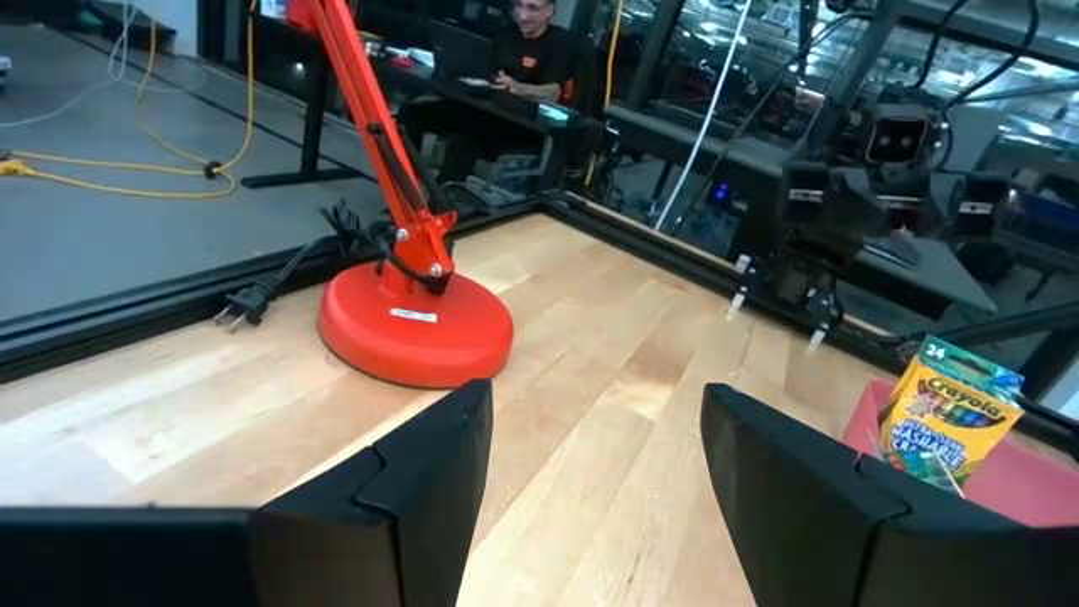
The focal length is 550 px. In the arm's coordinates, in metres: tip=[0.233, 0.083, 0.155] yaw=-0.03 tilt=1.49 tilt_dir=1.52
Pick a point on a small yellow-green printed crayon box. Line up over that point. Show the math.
Small yellow-green printed crayon box: pixel (953, 412)
Where the gripper would land: below the picture
Gap right in the picture ≈ 0.344 m
Gap up in the picture ≈ 0.254 m
Picture right, in the arm's axes = (cos(yaw), sin(yaw)) = (cos(-0.03), sin(-0.03)) = (1.000, -0.030)
Picture up, in the arm's axes = (-sin(yaw), cos(yaw)) = (0.030, 1.000)
Move = gap right × picture right + gap up × picture up = 0.344 × (1.000, -0.030) + 0.254 × (0.030, 1.000) = (0.352, 0.244) m
Goal = tip + move = (0.233, 0.083) + (0.352, 0.244) = (0.585, 0.327) m
Length of the move = √(0.352² + 0.244²) = 0.428 m
Lined up before the move (within 0.02 m)? 0.428 ≥ 0.02, so no
